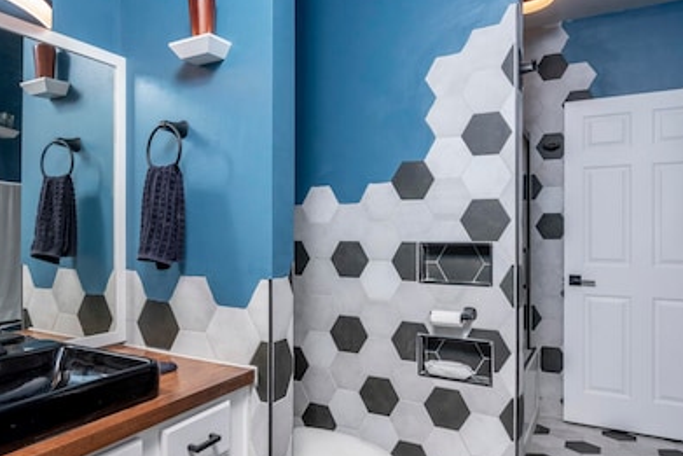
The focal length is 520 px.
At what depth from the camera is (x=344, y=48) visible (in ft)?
7.96

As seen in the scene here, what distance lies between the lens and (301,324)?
247cm

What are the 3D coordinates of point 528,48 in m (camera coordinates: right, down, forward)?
(1.23, -1.21, 3.73)

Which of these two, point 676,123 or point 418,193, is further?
point 676,123

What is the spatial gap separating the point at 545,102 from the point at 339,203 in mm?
1914

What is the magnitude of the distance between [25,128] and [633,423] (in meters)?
3.57

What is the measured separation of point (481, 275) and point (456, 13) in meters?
1.07

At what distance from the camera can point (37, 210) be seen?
4.98 feet

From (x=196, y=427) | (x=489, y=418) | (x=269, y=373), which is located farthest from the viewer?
(x=489, y=418)

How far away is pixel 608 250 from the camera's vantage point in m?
3.41

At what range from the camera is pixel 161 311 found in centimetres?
167

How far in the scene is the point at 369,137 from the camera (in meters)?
2.37

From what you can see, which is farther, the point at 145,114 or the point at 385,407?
the point at 385,407

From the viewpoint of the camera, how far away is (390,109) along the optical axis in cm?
233

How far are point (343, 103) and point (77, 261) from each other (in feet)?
4.46

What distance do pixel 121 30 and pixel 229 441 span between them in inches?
55.8

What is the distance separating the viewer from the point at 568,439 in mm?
3184

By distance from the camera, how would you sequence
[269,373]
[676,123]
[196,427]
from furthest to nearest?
[676,123] > [269,373] > [196,427]

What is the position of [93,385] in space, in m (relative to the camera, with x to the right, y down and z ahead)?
(-0.51, 0.32, 1.00)

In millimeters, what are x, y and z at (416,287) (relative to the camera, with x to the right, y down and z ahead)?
(303, 250, 2255)

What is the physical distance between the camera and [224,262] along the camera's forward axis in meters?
1.57

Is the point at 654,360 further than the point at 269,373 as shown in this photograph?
Yes

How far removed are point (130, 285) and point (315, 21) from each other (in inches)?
59.7
